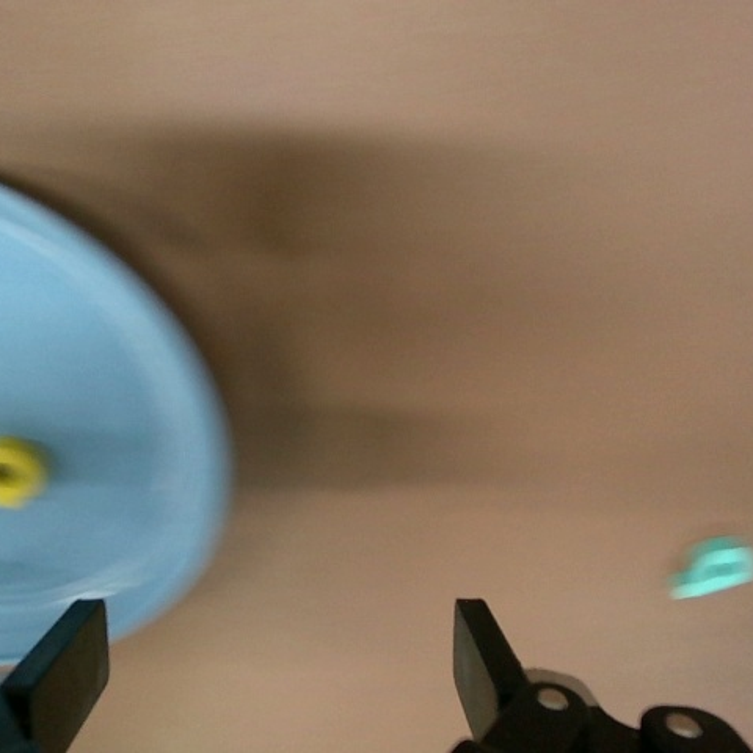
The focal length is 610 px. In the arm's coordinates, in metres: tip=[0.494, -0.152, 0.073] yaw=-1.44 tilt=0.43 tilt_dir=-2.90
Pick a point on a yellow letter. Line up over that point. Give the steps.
Yellow letter: at (2, 471)
Spot straight below the gripper: (281, 443)
Error right in the picture: about -0.101 m
Error up in the picture: about 0.000 m
Picture right, in the arm's axes = (cos(yaw), sin(yaw)) = (cos(-1.44), sin(-1.44)) = (0.130, -0.991)
Picture up, in the arm's axes = (-sin(yaw), cos(yaw)) = (0.991, 0.130)
Move = error right * picture right + error up * picture up = -0.101 * (0.130, -0.991) + 0.000 * (0.991, 0.130) = (-0.013, 0.100) m
Target = tip + move = (0.494, -0.152) + (-0.013, 0.100) = (0.481, -0.052) m
Distance to move = sqrt((-0.013)^2 + 0.100^2) = 0.101 m
Lined up before the move (within 0.02 m)? 0.101 >= 0.02, so no
